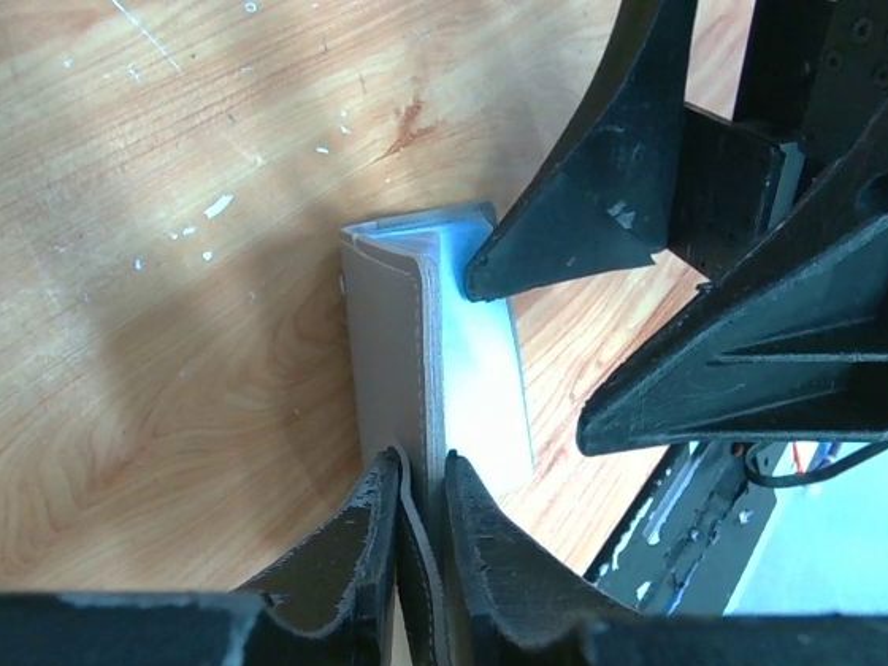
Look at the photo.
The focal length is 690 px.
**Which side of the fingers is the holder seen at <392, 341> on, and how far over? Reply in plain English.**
0.6 centimetres to the left to line up with the holder seen at <392, 341>.

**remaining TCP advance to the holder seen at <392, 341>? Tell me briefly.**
About 1.6 centimetres.

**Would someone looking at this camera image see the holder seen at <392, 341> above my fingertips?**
Yes.

